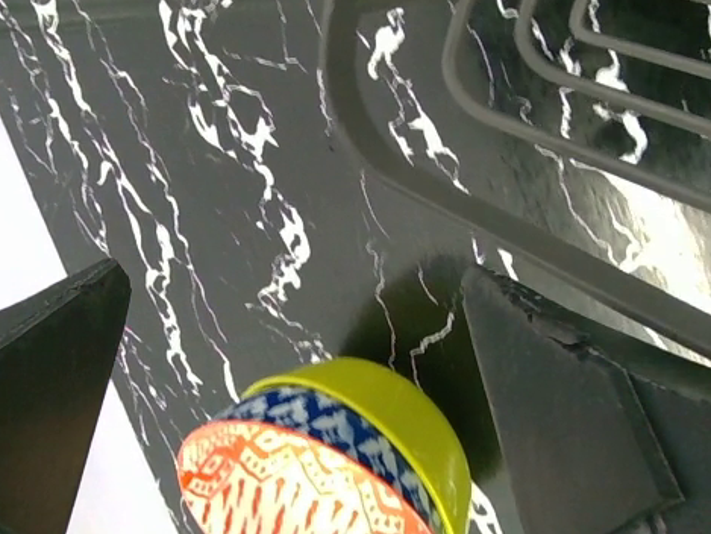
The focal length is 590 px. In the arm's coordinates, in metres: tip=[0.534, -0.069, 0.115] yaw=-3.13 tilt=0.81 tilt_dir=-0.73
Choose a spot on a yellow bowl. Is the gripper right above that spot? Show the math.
Yellow bowl: at (400, 411)
Going straight down, the gripper lands at: (460, 172)
Offset right in the picture: about 0.000 m
Offset up in the picture: about -0.089 m
Picture right, in the arm's axes = (cos(yaw), sin(yaw)) = (cos(-3.13), sin(-3.13)) = (-1.000, -0.012)
Picture up, in the arm's axes = (-sin(yaw), cos(yaw)) = (0.012, -1.000)
Move = offset right * picture right + offset up * picture up = 0.000 * (-1.000, -0.012) + (-0.089) * (0.012, -1.000) = (-0.001, 0.089) m
New position = tip + move = (0.534, -0.069) + (-0.001, 0.089) = (0.533, 0.020) m
Distance to move = sqrt((-0.001)^2 + 0.089^2) = 0.089 m
Lined up (within 0.02 m)? 0.089 >= 0.02, so no
